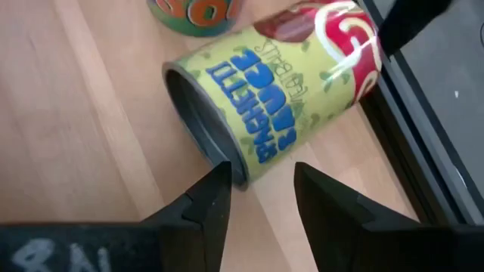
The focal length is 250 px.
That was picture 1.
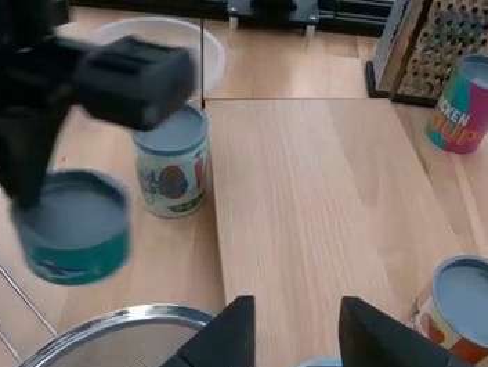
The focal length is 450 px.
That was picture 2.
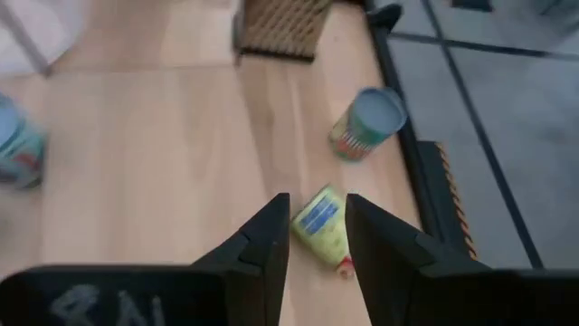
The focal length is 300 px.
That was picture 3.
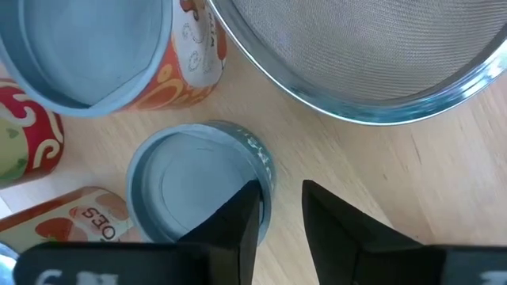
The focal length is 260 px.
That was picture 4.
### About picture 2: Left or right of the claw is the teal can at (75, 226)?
Left

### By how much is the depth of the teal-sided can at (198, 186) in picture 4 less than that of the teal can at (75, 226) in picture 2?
133 mm

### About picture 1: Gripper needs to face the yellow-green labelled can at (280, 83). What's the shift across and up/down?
3 mm to the right and 42 mm up

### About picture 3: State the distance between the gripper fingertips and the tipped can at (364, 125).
239 mm

